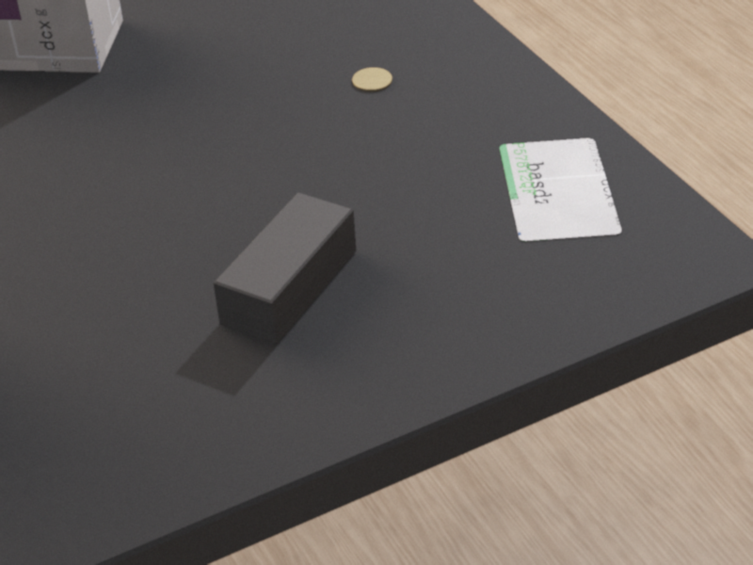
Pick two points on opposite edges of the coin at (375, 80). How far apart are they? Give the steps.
Actual span ≈ 2.3 cm
Edge pixels: (353, 80), (392, 80)
Span in pixels = 392 - 353 = 39 px
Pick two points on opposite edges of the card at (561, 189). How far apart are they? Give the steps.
Actual span ≈ 5.4 cm
Edge pixels: (510, 193), (607, 186)
Span in pixels = √((607 - 510)² + (193 - 186)²) = 97 px
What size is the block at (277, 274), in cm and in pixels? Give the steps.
Actual span ≈ 8.5 cm
Edge pixels: (232, 329), (337, 204)
Span in pixels = √((337 - 232)² + (329 - 204)²) = 163 px
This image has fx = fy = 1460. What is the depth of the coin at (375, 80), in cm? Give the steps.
Distance = focal length × actual span / span in pixels = 1460 × 2.3 / 39 = 86.1 cm
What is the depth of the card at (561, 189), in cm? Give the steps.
Distance = focal length × actual span / span in pixels = 1460 × 5.4 / 97 = 81.3 cm
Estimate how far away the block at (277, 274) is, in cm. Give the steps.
Distance = focal length × actual span / span in pixels = 1460 × 8.5 / 163 = 76.1 cm
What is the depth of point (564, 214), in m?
0.781
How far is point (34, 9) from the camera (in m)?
0.881
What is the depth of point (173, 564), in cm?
64.0
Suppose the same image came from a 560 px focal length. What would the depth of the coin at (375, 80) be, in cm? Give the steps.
Distance = focal length × actual span / span in pixels = 560 × 2.3 / 39 = 33.0 cm
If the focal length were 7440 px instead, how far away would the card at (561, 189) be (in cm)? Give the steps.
Distance = focal length × actual span / span in pixels = 7440 × 5.4 / 97 = 414.2 cm
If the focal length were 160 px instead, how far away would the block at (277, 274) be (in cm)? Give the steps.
Distance = focal length × actual span / span in pixels = 160 × 8.5 / 163 = 8.3 cm
